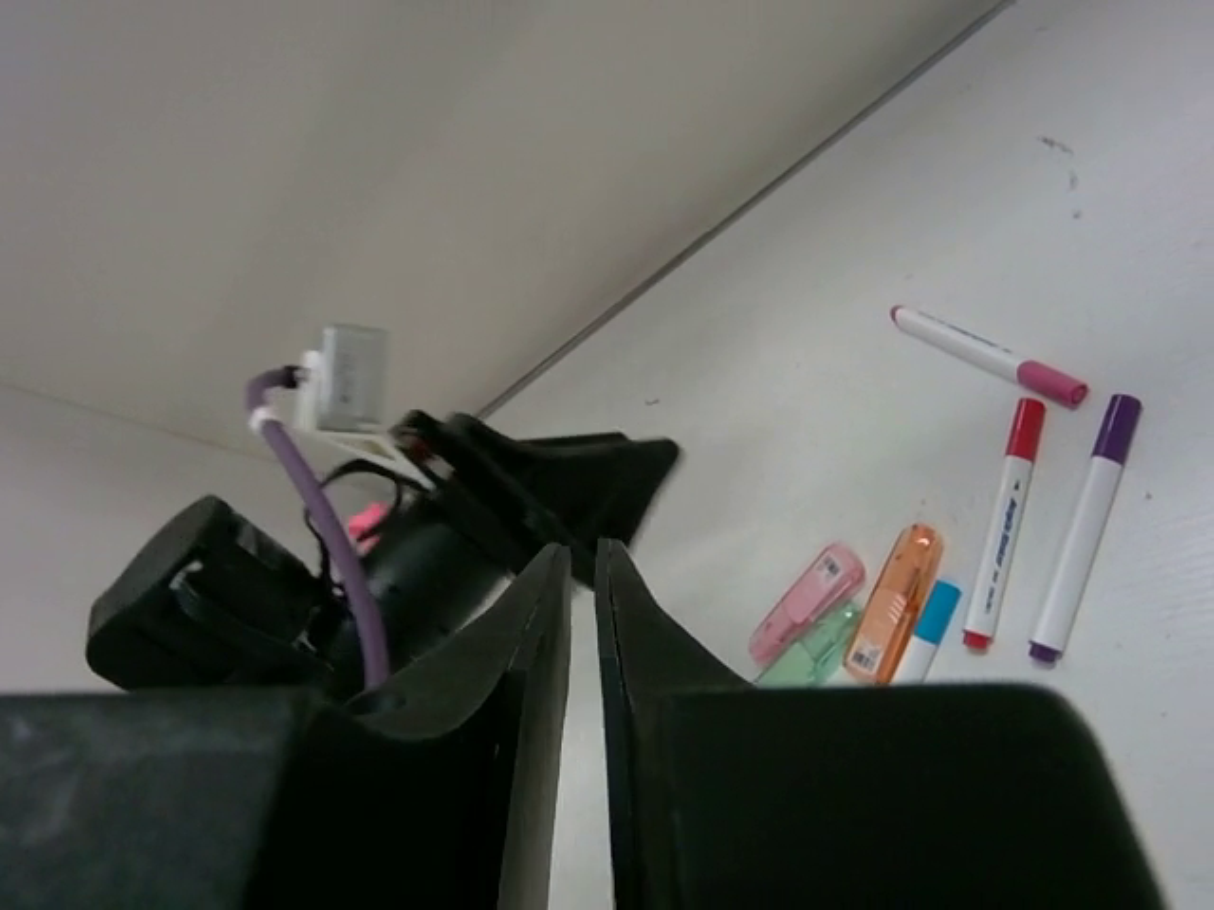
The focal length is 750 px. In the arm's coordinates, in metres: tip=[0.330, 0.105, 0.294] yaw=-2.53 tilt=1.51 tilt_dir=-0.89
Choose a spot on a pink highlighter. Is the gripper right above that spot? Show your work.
Pink highlighter: pixel (831, 577)
Spot straight below the gripper: (1133, 754)
Error right in the picture ≈ -0.109 m
Error up in the picture ≈ 0.113 m
Picture right, in the arm's axes = (cos(yaw), sin(yaw)) = (cos(-2.53), sin(-2.53)) = (-0.819, -0.574)
Picture up, in the arm's axes = (-sin(yaw), cos(yaw)) = (0.574, -0.819)
Move = error right * picture right + error up * picture up = -0.109 * (-0.819, -0.574) + 0.113 * (0.574, -0.819) = (0.154, -0.030) m
Target = tip + move = (0.330, 0.105) + (0.154, -0.030) = (0.484, 0.075) m
Length of the move = sqrt(0.154^2 + (-0.030)^2) = 0.157 m
Lined up (within 0.02 m)? 0.157 >= 0.02, so no
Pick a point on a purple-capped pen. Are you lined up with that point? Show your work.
Purple-capped pen: pixel (1123, 412)
Spot straight below the gripper: (1133, 754)
Error right in the picture ≈ 0.051 m
Error up in the picture ≈ 0.132 m
Picture right, in the arm's axes = (cos(yaw), sin(yaw)) = (cos(-2.53), sin(-2.53)) = (-0.819, -0.574)
Picture up, in the arm's axes = (-sin(yaw), cos(yaw)) = (0.574, -0.819)
Move = error right * picture right + error up * picture up = 0.051 * (-0.819, -0.574) + 0.132 * (0.574, -0.819) = (0.034, -0.137) m
Target = tip + move = (0.330, 0.105) + (0.034, -0.137) = (0.364, -0.032) m
Length of the move = sqrt(0.034^2 + (-0.137)^2) = 0.141 m
Lined up (within 0.02 m)? 0.141 >= 0.02, so no
